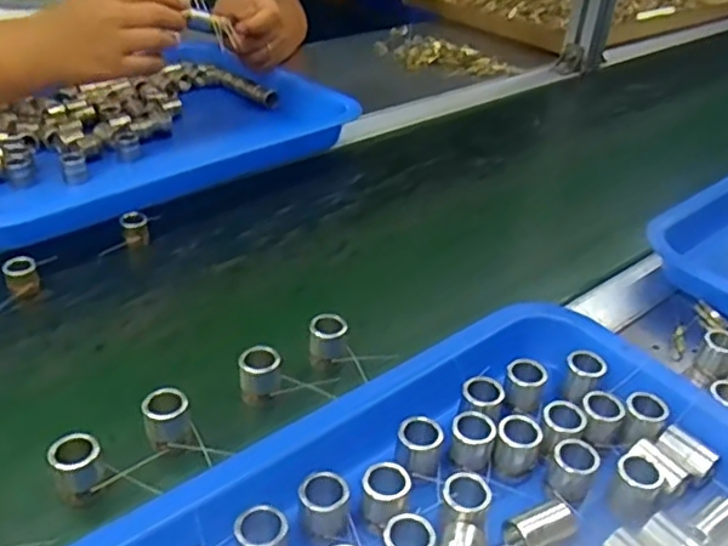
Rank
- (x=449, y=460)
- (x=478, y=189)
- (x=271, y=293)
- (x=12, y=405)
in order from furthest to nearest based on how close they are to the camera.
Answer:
(x=478, y=189) → (x=271, y=293) → (x=12, y=405) → (x=449, y=460)

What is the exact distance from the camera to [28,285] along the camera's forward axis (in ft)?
1.651

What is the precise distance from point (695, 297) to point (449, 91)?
1.460 feet

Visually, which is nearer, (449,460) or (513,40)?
(449,460)

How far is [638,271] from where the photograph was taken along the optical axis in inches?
22.37

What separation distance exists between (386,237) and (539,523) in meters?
0.313

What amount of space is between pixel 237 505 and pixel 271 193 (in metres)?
0.361

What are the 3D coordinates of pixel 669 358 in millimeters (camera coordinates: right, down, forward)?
(211, 59, 491)

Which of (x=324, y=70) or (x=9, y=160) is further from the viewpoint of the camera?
(x=324, y=70)

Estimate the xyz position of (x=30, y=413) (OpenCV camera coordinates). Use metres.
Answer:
(-0.191, 0.081, 0.419)

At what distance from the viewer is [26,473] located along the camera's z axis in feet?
1.256

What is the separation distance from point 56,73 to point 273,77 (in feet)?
0.828

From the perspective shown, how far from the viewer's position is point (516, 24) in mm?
1081

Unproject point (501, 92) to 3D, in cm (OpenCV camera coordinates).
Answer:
(16.9, -22.0, 88.8)

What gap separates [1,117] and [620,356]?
1.919 ft

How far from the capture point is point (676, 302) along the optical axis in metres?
0.534

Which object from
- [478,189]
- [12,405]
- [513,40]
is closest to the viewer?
[12,405]

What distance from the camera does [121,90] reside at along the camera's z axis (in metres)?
0.756

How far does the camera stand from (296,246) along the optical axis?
0.573 metres

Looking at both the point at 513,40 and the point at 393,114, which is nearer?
the point at 393,114

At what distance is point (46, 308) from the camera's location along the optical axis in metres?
0.498

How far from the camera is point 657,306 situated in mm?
529

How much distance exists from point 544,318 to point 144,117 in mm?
444
